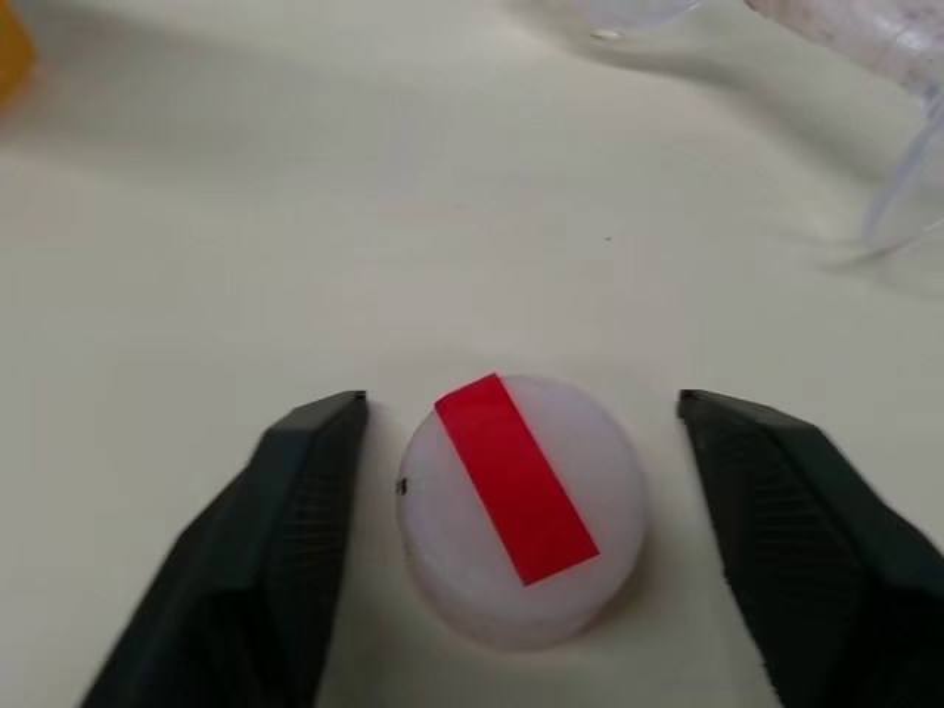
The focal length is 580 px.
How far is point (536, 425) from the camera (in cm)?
8.8
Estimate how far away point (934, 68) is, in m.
0.117
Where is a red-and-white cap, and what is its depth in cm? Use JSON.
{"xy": [522, 509], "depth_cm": 8.2}
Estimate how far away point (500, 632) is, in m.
0.082
